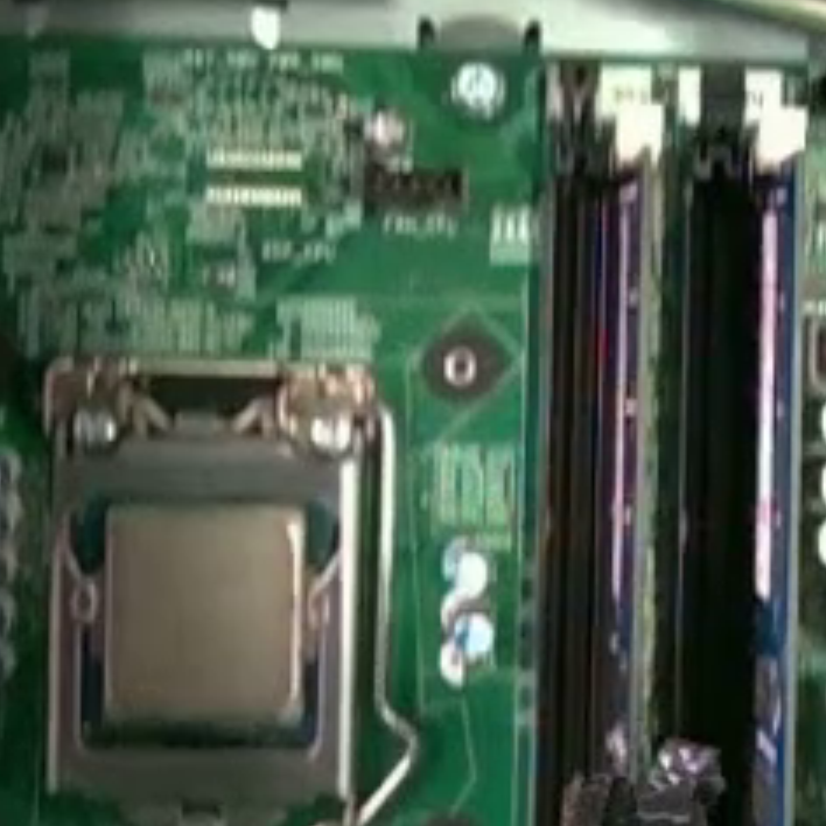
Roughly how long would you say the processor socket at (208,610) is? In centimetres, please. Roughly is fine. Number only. 7
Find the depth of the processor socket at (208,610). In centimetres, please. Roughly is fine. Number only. 21
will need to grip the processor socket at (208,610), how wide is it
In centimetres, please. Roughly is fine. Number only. 5
